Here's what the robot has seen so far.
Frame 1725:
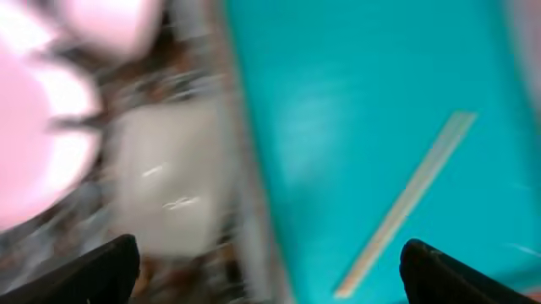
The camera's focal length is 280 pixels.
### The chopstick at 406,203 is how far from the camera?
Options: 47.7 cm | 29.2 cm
29.2 cm

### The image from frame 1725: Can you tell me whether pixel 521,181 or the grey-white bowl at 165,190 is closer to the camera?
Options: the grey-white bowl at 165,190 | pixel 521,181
the grey-white bowl at 165,190

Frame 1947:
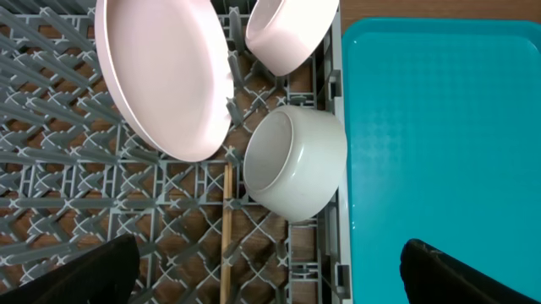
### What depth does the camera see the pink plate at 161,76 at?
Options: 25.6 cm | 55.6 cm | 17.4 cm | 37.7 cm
25.6 cm

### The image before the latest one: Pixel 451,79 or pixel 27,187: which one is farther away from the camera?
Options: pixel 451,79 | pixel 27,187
pixel 451,79

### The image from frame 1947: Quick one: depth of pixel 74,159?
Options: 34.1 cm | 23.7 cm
34.1 cm

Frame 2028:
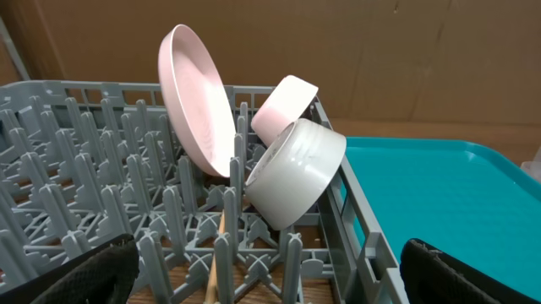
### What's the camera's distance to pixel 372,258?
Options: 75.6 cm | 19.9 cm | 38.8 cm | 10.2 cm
19.9 cm

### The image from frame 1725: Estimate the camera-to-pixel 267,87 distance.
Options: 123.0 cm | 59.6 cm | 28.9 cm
28.9 cm

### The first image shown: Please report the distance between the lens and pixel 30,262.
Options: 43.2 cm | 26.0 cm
26.0 cm

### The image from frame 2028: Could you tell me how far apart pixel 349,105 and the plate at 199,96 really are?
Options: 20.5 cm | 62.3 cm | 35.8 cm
35.8 cm

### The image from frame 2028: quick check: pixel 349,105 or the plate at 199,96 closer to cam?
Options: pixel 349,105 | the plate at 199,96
the plate at 199,96

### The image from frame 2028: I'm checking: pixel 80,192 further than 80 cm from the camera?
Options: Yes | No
No

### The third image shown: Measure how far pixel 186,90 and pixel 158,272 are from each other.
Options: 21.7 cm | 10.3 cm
21.7 cm

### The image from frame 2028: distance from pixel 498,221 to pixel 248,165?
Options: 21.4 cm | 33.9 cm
33.9 cm

